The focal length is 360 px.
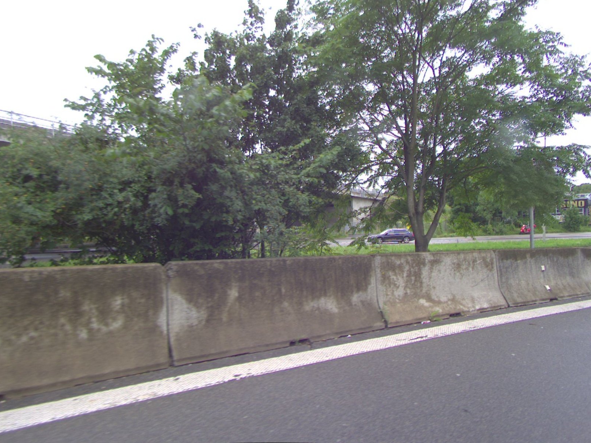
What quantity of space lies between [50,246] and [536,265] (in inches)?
348

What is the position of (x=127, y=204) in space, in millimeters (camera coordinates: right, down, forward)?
(-2596, -250, 5495)

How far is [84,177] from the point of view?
5.58 meters

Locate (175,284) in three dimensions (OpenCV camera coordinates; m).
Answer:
(-1.27, 0.63, 3.76)

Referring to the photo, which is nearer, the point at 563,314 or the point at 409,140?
the point at 563,314

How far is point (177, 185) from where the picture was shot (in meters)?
5.58

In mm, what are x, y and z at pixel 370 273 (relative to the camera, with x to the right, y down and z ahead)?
(1072, 724, 5331)

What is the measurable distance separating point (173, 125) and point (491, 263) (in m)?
5.99

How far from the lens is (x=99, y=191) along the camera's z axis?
6356 millimetres

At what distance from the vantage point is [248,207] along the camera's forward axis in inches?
224

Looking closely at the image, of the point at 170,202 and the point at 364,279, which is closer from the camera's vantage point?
the point at 364,279

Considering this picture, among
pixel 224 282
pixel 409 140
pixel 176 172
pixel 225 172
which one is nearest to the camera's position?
pixel 224 282

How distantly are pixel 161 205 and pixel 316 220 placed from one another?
9.35m

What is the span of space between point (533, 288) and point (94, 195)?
835 cm

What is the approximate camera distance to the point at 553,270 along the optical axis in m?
8.66

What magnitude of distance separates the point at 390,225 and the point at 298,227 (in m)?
3.85

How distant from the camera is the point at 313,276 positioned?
4.78 metres

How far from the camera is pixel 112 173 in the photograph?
5.82 metres

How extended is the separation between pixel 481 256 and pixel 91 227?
6.84 m

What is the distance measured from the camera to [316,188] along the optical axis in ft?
31.4

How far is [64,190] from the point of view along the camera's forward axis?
19.9 ft

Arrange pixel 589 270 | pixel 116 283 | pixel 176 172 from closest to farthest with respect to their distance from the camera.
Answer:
pixel 116 283 → pixel 176 172 → pixel 589 270
